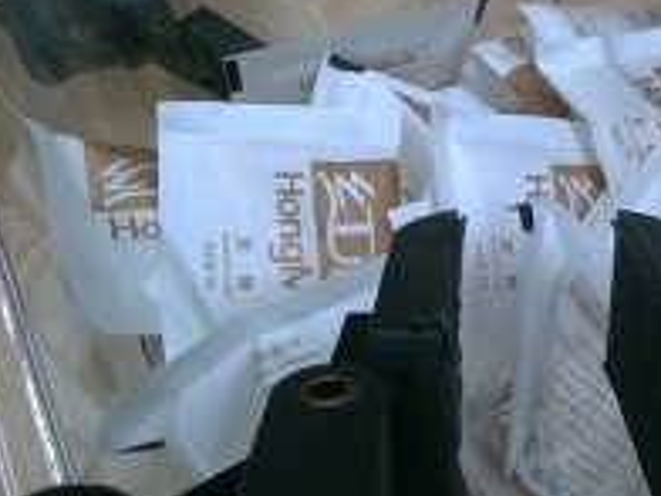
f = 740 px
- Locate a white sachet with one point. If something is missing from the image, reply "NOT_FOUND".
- 554,342
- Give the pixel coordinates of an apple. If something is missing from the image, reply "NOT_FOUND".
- NOT_FOUND
